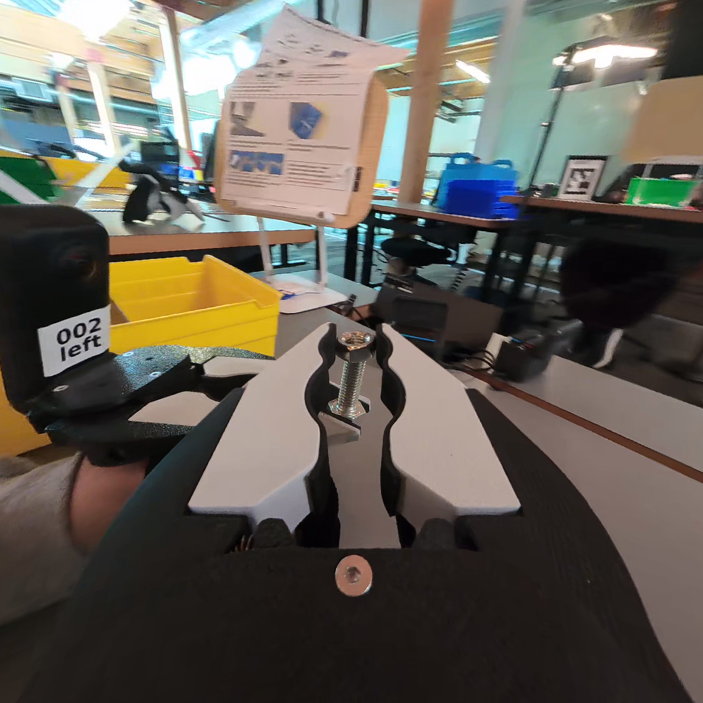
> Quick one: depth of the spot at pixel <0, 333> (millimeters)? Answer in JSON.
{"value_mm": 153}
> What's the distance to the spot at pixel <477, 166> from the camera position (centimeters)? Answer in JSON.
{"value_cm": 186.6}
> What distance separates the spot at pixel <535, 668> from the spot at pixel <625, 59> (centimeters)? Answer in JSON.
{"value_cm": 179.6}
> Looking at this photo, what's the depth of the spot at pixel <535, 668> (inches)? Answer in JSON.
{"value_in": 1.6}
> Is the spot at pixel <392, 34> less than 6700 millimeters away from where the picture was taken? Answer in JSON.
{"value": true}
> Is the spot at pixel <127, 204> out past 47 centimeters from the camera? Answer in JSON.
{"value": true}
